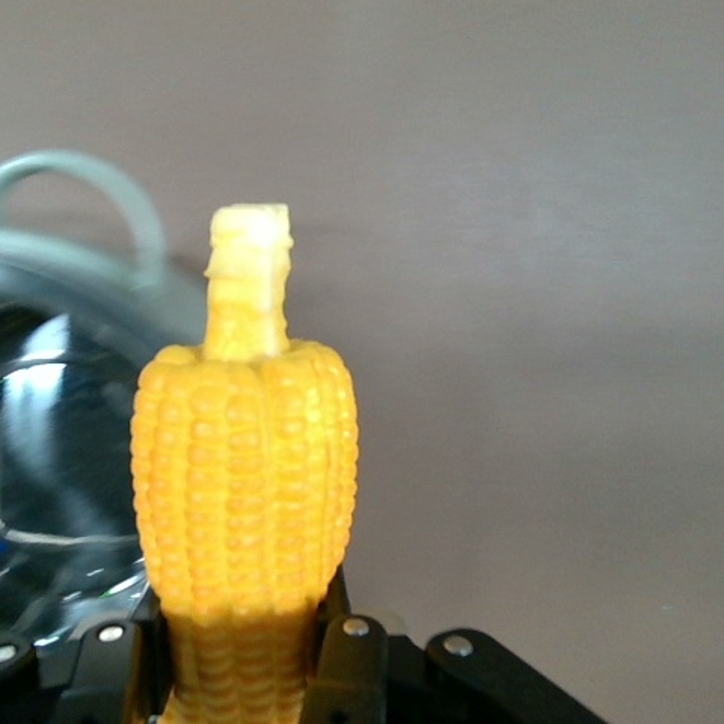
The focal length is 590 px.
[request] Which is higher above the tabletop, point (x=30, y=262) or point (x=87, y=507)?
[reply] Point (x=30, y=262)
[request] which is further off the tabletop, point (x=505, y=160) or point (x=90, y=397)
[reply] Point (x=90, y=397)
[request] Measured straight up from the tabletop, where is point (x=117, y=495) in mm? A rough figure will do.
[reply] 30 millimetres
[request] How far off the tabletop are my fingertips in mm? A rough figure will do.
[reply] 180 millimetres
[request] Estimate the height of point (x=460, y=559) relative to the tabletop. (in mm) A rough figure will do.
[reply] 0 millimetres
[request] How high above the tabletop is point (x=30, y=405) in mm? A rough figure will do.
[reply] 34 millimetres
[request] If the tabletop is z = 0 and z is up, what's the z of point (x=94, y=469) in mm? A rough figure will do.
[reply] 31 millimetres
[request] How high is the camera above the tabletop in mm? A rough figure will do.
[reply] 330 millimetres
